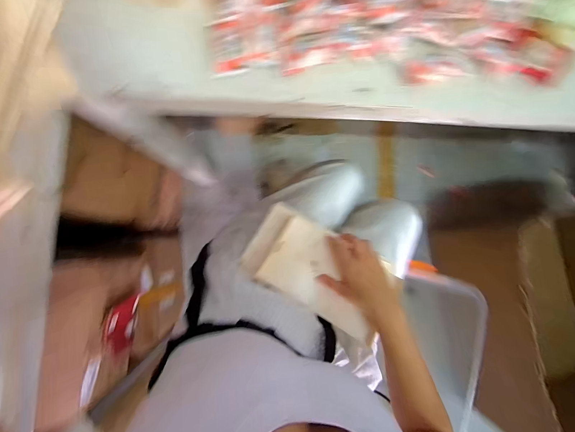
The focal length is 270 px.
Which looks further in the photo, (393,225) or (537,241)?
(537,241)

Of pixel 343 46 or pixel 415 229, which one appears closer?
pixel 343 46

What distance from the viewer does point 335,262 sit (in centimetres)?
46.9

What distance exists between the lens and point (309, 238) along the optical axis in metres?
0.476

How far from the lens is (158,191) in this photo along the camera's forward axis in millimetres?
812

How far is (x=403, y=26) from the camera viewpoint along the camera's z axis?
0.350 m

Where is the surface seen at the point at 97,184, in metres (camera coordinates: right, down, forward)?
(-0.457, -0.077, 0.644)

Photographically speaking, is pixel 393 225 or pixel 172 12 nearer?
pixel 172 12

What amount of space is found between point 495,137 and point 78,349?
1315 mm

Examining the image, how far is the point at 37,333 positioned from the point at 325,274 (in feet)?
1.380

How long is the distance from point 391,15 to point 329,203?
0.984ft

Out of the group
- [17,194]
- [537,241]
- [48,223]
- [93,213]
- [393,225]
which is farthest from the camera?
[537,241]

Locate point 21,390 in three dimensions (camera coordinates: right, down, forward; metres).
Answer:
(-0.333, 0.217, 0.334)

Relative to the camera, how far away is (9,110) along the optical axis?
0.499 feet

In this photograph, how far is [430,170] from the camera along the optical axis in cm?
109.1

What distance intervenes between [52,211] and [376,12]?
51.2 cm

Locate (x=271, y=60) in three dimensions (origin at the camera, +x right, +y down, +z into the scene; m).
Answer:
(-0.020, -0.201, 0.346)

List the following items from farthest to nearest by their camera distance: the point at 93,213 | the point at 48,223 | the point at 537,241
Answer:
1. the point at 537,241
2. the point at 93,213
3. the point at 48,223

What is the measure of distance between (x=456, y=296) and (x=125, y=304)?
0.949m

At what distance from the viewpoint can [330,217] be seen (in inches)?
20.62

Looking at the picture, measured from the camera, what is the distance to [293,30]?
345 millimetres

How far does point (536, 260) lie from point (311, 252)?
3.856 ft

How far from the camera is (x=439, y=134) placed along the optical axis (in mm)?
1020
